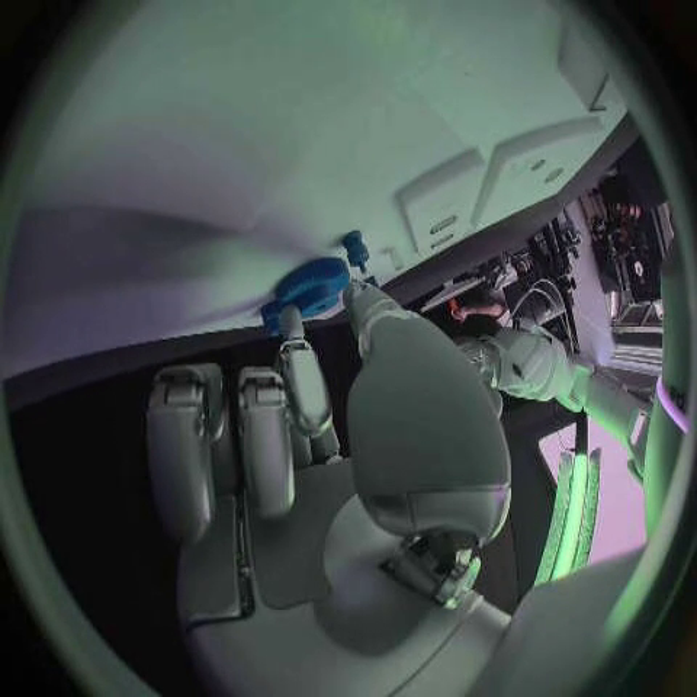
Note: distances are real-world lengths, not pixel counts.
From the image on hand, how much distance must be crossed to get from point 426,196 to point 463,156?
0.028m

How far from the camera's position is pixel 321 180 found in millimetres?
65

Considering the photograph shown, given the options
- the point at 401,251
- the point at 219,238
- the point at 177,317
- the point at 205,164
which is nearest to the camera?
the point at 205,164

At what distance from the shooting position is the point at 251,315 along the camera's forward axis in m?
0.159

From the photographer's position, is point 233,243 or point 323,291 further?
point 323,291

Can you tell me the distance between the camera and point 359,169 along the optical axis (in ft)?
0.214

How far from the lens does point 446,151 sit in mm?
66

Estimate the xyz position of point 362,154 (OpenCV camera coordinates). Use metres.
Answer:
(0.007, -0.058, 0.059)

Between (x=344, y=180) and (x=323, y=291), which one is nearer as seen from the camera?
(x=344, y=180)

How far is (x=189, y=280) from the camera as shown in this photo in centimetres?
7.6

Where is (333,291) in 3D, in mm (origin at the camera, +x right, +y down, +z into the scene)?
(-7, -32, 135)

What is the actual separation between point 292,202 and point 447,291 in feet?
5.261

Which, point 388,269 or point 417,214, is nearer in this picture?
point 417,214

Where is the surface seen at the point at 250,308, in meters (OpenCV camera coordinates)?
(-0.073, -0.026, 0.143)

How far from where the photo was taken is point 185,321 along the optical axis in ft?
0.354

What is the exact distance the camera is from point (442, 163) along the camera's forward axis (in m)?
0.073

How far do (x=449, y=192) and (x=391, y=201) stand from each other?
3.6 centimetres

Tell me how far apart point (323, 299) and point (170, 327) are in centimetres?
10.9

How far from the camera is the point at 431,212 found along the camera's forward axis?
10.6 centimetres

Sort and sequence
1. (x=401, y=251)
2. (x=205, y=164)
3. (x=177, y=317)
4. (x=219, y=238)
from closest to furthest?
1. (x=205, y=164)
2. (x=219, y=238)
3. (x=177, y=317)
4. (x=401, y=251)

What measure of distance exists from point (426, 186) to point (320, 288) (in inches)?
3.34

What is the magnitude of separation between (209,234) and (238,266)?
2.9 centimetres

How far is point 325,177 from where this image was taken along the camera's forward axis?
0.064m
